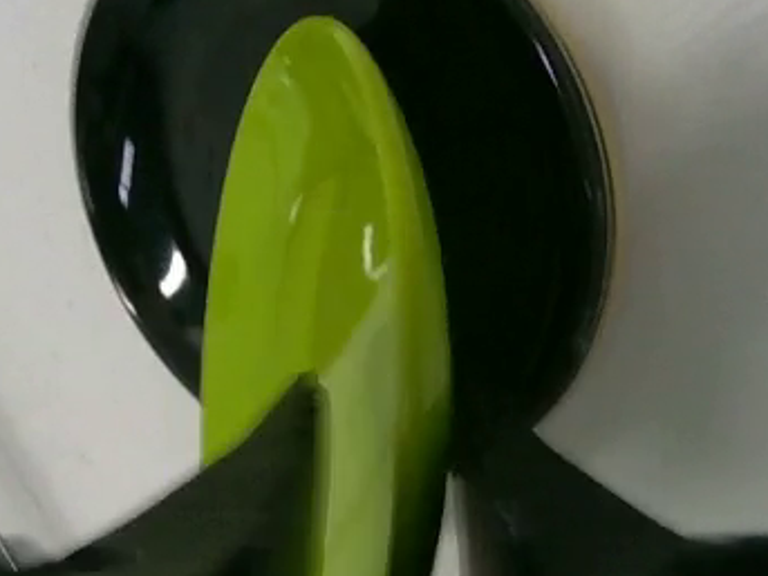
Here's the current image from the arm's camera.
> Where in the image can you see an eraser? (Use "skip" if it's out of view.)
skip
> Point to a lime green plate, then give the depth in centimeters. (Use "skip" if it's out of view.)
[321, 205], 17 centimeters
